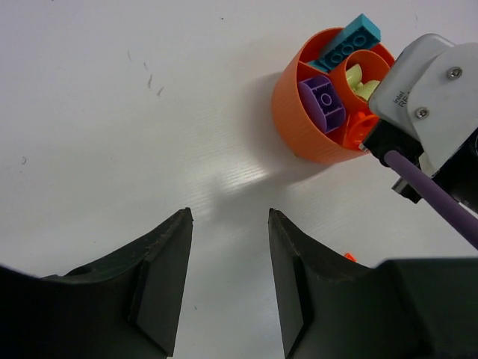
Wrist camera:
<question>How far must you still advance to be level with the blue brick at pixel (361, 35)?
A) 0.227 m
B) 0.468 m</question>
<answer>A) 0.227 m</answer>
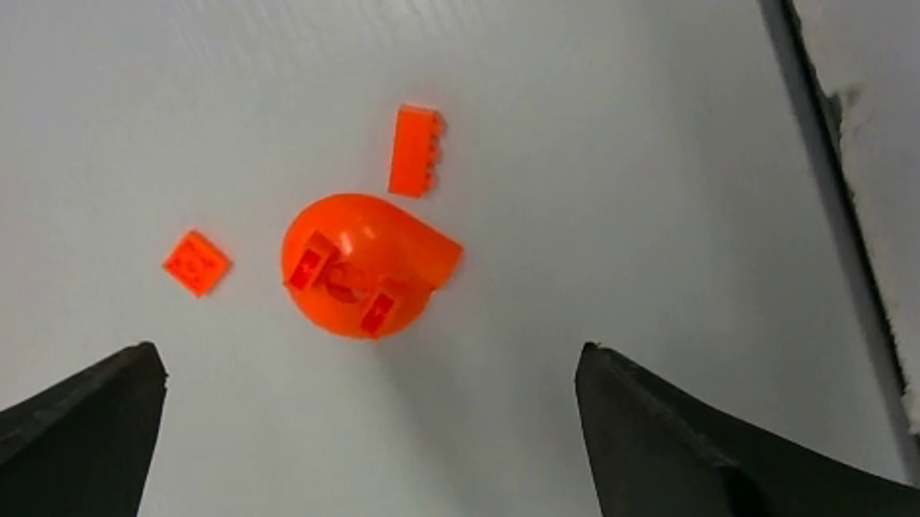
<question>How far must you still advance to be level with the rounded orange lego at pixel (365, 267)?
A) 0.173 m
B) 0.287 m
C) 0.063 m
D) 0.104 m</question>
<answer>C) 0.063 m</answer>
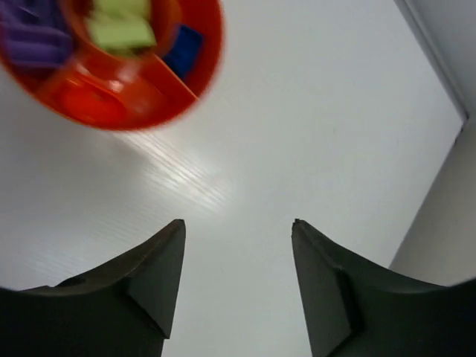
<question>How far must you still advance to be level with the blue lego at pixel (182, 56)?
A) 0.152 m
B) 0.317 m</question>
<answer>A) 0.152 m</answer>
